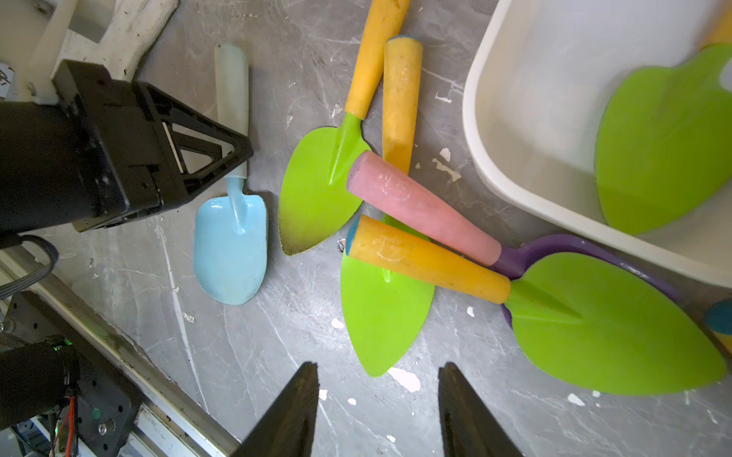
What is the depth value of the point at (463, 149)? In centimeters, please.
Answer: Its depth is about 18.7 centimeters.
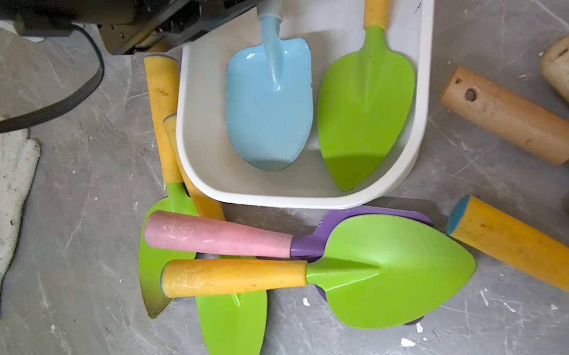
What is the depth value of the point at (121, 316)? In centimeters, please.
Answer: Its depth is about 32.1 centimeters.
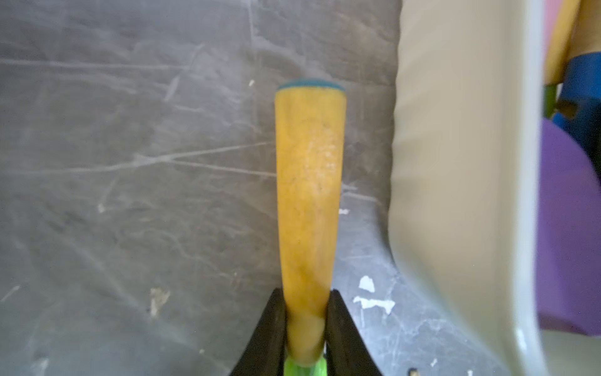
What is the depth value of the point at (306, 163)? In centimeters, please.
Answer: Its depth is about 6.9 centimeters.
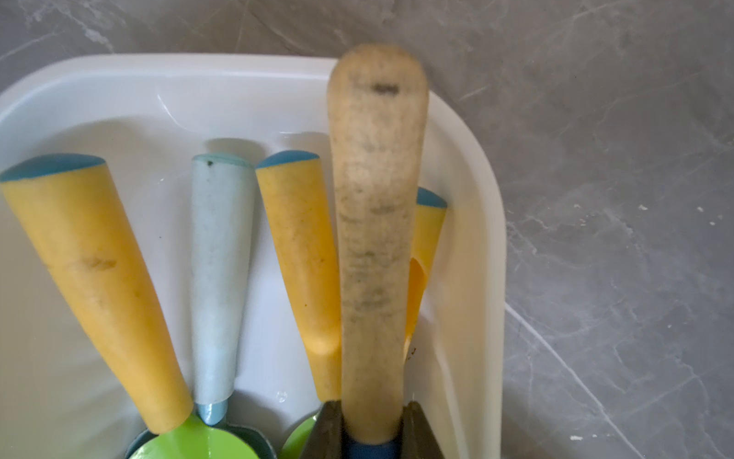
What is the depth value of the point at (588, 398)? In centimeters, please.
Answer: Its depth is about 15.8 centimeters.
